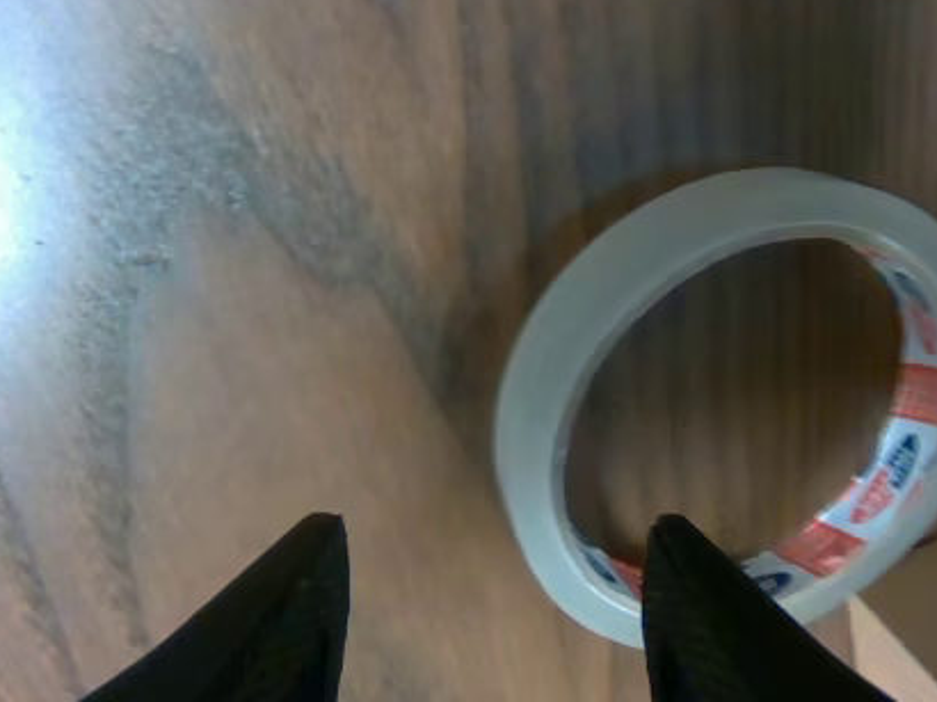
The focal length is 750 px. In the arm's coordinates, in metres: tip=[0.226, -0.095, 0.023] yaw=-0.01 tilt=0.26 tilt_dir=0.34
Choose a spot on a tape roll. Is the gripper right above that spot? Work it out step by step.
Tape roll: at (737, 211)
Where the gripper would land: (433, 413)
Gap right in the picture ≈ 0.050 m
Gap up in the picture ≈ 0.034 m
Picture right, in the arm's axes = (cos(yaw), sin(yaw)) = (cos(-0.01), sin(-0.01)) = (1.000, -0.010)
Picture up, in the arm's axes = (-sin(yaw), cos(yaw)) = (0.010, 1.000)
Move = gap right * picture right + gap up * picture up = 0.050 * (1.000, -0.010) + 0.034 * (0.010, 1.000) = (0.050, 0.034) m
New position = tip + move = (0.226, -0.095) + (0.050, 0.034) = (0.276, -0.061) m
Length of the move = sqrt(0.050^2 + 0.034^2) = 0.060 m
Lined up (within 0.02 m)? 0.060 >= 0.02, so no
